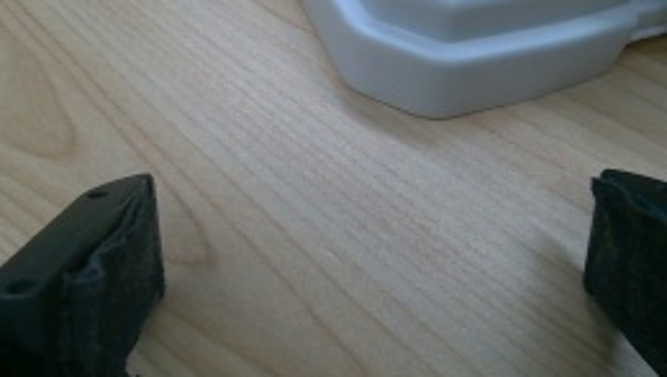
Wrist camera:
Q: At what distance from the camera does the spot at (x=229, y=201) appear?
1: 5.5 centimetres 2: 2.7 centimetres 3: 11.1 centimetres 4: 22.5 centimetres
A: 3
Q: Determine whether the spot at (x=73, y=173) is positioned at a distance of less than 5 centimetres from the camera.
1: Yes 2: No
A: 2
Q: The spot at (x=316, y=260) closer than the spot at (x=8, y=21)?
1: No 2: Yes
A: 2
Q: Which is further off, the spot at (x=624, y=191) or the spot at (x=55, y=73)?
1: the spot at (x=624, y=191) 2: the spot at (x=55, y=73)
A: 2
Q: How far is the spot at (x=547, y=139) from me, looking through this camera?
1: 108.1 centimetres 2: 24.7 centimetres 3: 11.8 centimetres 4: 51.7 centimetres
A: 3
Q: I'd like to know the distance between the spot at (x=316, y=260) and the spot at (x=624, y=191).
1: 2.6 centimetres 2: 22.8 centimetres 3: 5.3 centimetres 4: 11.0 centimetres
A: 3
